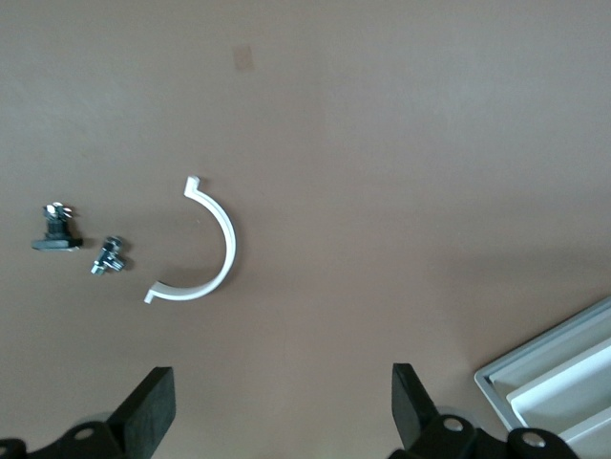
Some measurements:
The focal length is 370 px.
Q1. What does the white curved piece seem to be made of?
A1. Probably plastic

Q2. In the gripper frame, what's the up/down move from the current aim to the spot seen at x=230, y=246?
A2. 1.4 centimeters up

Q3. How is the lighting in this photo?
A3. Rather dim, with soft shadows

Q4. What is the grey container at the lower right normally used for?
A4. It is normally used for holding or sorting items.

